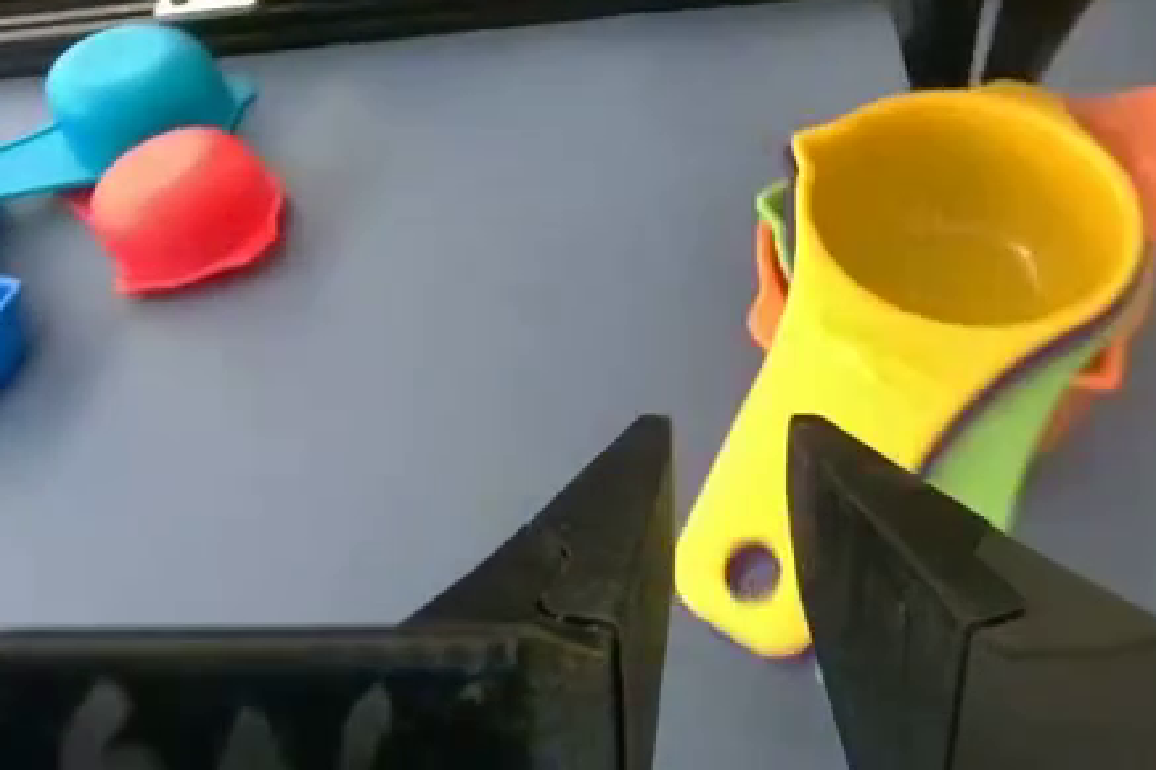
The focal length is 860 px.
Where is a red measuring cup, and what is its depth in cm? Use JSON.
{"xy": [183, 202], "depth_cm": 28.2}
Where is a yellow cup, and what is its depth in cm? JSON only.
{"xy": [966, 205], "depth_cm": 20.4}
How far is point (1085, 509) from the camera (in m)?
0.20
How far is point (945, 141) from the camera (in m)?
0.20
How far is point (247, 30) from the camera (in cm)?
37.5
